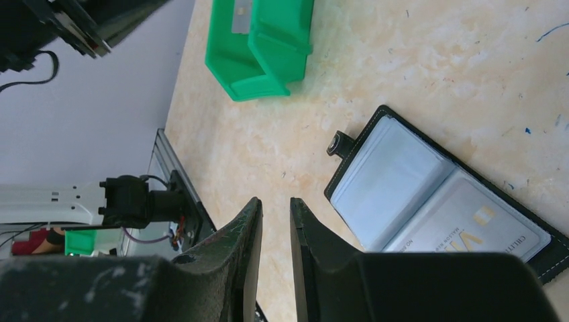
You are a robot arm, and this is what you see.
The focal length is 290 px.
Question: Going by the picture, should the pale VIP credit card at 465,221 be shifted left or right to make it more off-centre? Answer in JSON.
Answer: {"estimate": "right"}

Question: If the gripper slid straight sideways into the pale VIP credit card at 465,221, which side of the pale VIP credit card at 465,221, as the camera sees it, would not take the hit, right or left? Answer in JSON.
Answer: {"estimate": "right"}

